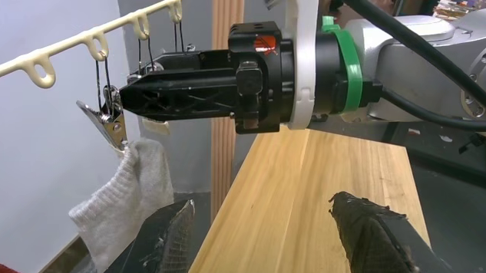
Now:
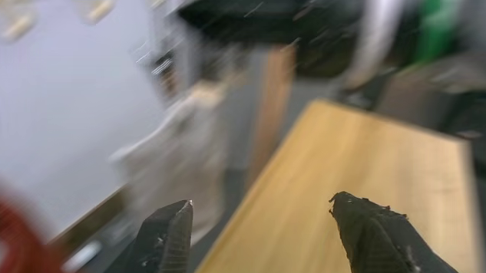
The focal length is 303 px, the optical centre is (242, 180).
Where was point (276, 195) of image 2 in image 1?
[239, 221]
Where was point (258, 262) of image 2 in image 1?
out of view
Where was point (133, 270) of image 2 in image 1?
on the gripper
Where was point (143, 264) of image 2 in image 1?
on the gripper
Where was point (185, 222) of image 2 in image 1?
on the gripper
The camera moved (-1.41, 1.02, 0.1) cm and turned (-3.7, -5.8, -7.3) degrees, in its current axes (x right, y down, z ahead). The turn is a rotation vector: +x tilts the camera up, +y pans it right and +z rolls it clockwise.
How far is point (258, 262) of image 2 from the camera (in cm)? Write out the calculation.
Match in image 1: out of view, so can't triangulate
Depth ≈ 33.3 cm
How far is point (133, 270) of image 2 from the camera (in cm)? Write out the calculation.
Match in image 1: it moves with the camera, so can't triangulate
Depth ≈ 6.3 cm
